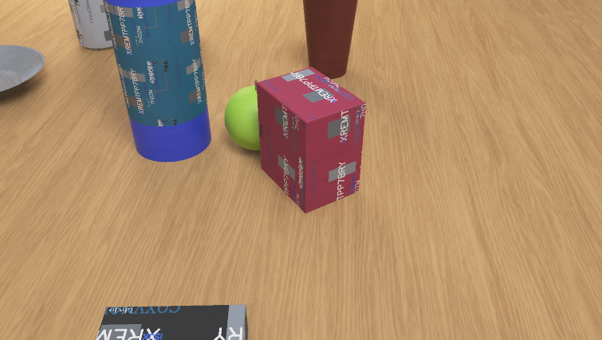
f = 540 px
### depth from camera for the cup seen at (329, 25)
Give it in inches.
23.7 inches

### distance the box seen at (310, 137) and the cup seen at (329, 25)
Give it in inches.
9.5 inches

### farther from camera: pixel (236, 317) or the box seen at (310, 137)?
The box seen at (310, 137)

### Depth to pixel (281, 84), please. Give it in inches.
17.5 inches

